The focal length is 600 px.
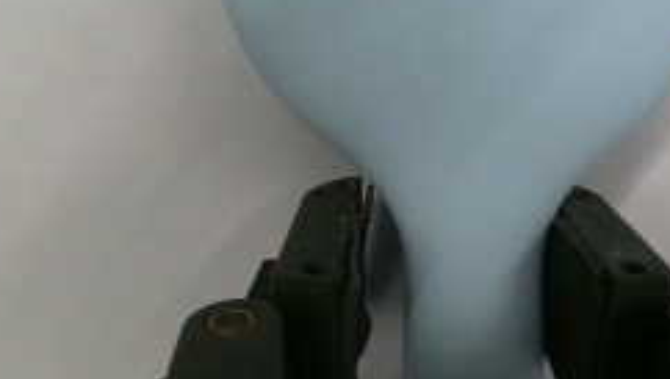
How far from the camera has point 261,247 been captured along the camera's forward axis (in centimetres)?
11.7

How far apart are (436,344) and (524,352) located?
0.012m

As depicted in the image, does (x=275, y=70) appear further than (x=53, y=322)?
No

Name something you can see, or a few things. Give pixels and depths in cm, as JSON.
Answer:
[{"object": "brush", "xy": [472, 34], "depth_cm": 7.3}]

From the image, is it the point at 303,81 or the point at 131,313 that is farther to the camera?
the point at 131,313

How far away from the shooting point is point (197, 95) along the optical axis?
0.390 feet

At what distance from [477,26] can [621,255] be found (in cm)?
3.3

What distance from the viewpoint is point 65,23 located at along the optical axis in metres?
0.122

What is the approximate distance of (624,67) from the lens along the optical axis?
0.233 ft

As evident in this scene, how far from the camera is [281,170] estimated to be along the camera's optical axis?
11.6 cm

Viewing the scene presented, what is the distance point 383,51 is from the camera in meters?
0.074

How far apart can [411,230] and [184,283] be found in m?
0.058

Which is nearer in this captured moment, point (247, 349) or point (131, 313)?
point (247, 349)

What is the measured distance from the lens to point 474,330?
0.075m

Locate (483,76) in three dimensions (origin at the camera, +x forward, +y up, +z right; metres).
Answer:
(0.073, 0.014, 0.018)

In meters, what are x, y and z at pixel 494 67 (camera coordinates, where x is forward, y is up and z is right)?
(0.073, 0.015, 0.020)

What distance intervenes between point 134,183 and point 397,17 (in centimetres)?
6.8

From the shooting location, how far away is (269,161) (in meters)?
0.117
